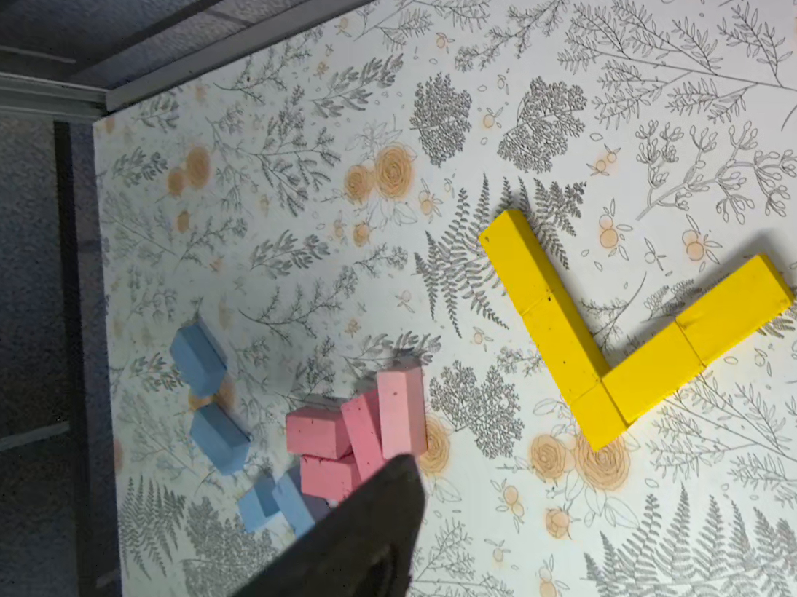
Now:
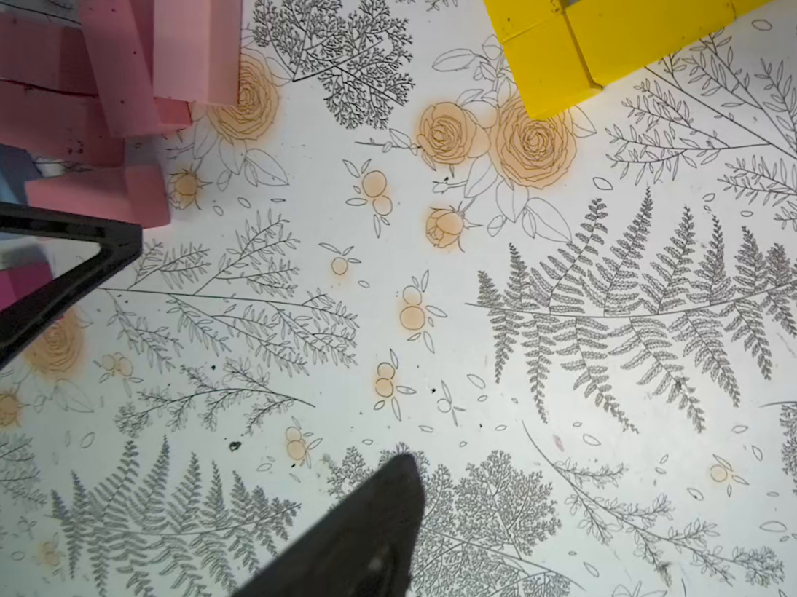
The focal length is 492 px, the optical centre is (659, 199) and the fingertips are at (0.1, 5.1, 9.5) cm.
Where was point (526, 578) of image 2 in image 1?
out of view
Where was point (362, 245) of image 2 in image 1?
[509, 539]
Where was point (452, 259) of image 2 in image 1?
[565, 545]
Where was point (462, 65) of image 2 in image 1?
[550, 410]
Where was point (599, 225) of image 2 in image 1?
[655, 513]
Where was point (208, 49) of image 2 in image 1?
[408, 424]
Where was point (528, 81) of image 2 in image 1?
[588, 427]
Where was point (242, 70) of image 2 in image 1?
[427, 427]
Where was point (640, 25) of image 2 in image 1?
[648, 383]
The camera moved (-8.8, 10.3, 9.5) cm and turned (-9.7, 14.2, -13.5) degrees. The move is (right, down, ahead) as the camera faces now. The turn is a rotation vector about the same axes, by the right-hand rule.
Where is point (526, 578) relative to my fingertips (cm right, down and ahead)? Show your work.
Match in image 1: out of view, so can't triangulate
Depth by eye ~ 23.7 cm
Right of the camera ~ -6.4 cm
Down from the camera ~ 17.1 cm
Offset = (right, down, depth) - fingertips = (-6.4, 17.1, 23.7) - (0.1, 5.1, 9.5) = (-6.5, 12.0, 14.2) cm
Would the fingertips close on that exact spot? no
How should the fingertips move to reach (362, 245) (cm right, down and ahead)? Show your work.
Match in image 1: (509, 539)
Lens distortion: small, but non-square pixels can throw off triangulation
Depth by eye ~ 23.5 cm
Right of the camera ~ -14.3 cm
Down from the camera ~ 2.0 cm
Offset = (right, down, depth) - fingertips = (-14.3, 2.0, 23.5) - (0.1, 5.1, 9.5) = (-14.4, -3.1, 14.0) cm
Would the fingertips close on that exact spot? no
